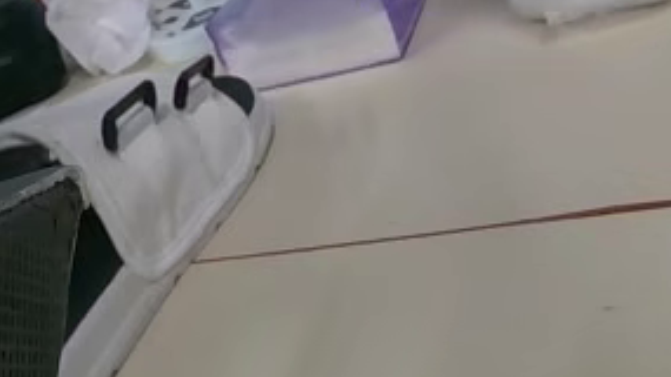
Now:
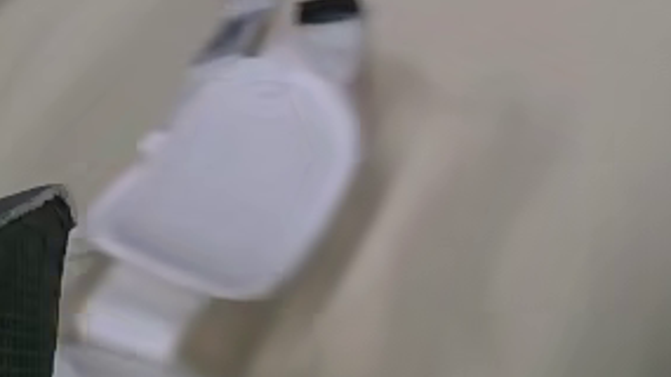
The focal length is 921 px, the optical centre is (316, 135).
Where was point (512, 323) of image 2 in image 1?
out of view
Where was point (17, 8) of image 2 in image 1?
out of view
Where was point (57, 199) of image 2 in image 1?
on the gripper
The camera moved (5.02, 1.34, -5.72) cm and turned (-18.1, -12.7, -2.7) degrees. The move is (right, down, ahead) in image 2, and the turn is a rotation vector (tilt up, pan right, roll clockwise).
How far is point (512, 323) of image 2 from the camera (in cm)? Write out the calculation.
Same point in image 1: out of view, so can't triangulate
Depth by eye: about 19.9 cm
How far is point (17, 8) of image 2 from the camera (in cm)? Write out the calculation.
Same point in image 1: out of view, so can't triangulate
Depth by eye: about 45.7 cm
